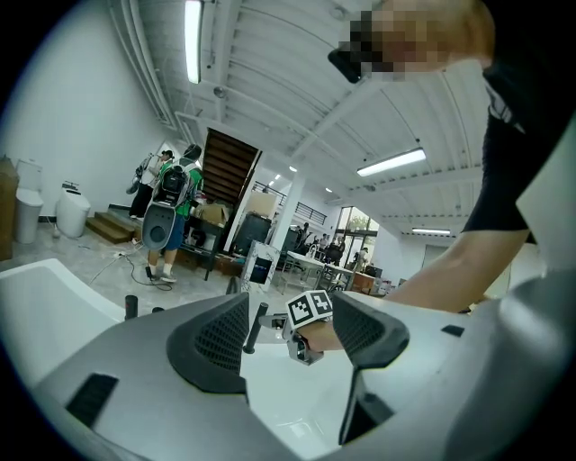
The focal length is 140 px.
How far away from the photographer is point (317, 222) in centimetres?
500.3

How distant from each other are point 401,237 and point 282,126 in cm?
609.9

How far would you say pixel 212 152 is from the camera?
2.886 metres

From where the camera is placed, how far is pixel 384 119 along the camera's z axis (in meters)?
1.316

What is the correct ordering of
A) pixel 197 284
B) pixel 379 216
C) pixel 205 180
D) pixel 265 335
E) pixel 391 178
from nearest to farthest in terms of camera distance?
pixel 265 335 → pixel 197 284 → pixel 391 178 → pixel 205 180 → pixel 379 216

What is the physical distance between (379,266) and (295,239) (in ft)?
15.228

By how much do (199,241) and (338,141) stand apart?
10.510 feet

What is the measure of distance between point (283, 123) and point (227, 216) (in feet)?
6.611

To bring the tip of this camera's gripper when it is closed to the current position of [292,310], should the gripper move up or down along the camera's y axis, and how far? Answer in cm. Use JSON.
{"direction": "down", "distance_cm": 13.0}

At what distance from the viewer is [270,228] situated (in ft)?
10.223

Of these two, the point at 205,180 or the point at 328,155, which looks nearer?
the point at 328,155

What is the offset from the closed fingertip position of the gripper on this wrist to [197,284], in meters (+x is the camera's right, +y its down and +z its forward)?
(-1.295, 0.708, 1.483)

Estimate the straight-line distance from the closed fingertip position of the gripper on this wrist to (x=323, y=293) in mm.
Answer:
237

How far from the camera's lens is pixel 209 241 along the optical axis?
2409 mm

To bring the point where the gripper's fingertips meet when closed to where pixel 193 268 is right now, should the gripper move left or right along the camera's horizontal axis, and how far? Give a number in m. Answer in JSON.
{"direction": "left", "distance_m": 1.628}

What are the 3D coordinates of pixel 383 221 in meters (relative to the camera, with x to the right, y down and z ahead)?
(3.373, -0.293, 4.370)

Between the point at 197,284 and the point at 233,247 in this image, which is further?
the point at 233,247

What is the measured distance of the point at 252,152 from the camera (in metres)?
3.013

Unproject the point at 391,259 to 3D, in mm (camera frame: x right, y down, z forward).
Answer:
(4379, 1329, 5029)

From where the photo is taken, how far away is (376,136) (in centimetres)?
165.5

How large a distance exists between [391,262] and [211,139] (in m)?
7.594

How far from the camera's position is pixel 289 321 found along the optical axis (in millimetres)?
273

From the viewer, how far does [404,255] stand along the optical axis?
4648mm

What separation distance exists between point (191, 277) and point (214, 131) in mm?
3023

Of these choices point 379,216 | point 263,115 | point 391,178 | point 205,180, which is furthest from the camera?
point 379,216

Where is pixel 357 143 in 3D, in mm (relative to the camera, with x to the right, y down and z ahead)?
(1147, -1468, 1969)

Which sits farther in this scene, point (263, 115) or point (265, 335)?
point (263, 115)
